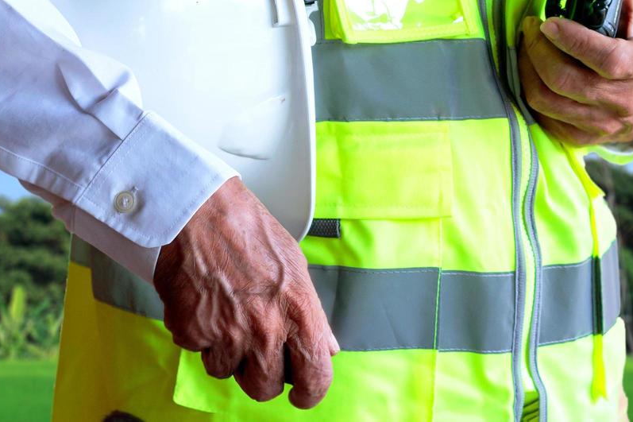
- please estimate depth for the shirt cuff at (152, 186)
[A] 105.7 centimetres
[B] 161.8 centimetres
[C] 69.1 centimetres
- A
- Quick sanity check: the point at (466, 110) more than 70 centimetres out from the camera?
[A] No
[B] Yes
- B
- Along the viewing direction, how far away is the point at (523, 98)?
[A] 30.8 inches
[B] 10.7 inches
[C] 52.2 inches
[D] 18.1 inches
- C
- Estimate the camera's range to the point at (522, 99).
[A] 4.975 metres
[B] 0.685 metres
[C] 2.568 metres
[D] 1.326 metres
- D
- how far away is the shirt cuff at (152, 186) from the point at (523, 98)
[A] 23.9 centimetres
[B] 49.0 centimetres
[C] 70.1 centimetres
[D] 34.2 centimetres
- D
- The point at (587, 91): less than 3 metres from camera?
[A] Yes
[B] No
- A
